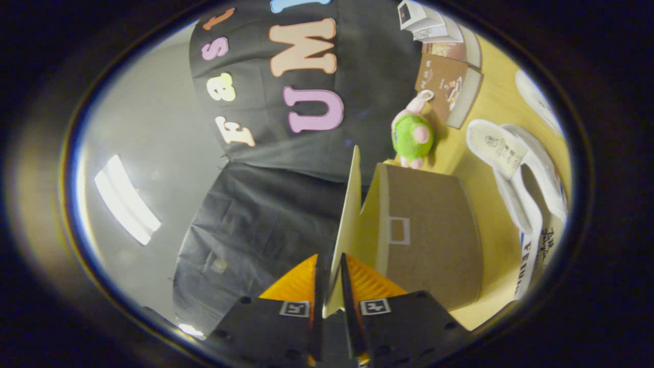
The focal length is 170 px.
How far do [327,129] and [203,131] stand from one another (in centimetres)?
104.0

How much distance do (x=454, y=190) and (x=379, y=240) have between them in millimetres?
170

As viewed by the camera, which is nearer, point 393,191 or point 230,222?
point 393,191

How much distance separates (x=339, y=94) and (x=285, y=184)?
70.1 centimetres

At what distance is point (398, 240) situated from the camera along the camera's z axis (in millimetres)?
166

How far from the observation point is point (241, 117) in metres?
0.841

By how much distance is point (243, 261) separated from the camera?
30.08 inches

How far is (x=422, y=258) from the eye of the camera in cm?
14.8

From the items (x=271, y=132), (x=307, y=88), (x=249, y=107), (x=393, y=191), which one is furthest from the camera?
(x=271, y=132)

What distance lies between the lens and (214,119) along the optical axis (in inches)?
34.38

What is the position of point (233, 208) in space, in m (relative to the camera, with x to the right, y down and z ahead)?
(-0.647, 0.142, 0.983)

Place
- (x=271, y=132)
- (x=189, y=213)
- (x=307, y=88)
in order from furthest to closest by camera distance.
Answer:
(x=189, y=213), (x=271, y=132), (x=307, y=88)

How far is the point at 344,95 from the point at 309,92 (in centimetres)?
16.5

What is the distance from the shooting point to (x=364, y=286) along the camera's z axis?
0.085 metres

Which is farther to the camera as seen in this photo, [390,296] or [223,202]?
[223,202]

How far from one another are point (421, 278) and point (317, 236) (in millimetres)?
742

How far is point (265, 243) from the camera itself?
2.723 ft

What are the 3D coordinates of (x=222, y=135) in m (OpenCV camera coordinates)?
(-0.815, -0.474, 1.004)

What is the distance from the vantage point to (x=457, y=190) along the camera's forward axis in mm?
220

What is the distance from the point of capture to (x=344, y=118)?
74.8cm

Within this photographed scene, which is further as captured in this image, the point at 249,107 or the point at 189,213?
the point at 189,213

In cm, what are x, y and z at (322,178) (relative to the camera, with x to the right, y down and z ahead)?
(-5.3, -9.2, 109.8)

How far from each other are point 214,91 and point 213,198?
34.76 inches
